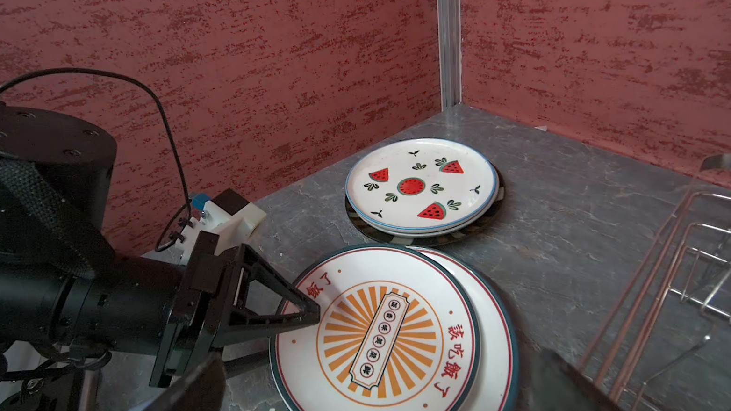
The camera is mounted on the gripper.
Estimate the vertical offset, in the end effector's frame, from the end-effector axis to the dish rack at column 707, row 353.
It's 5.4 inches down in the gripper's frame.
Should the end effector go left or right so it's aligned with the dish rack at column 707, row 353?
For the dish rack at column 707, row 353, it's right.
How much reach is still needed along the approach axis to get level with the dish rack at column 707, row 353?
4.3 inches along the approach axis.
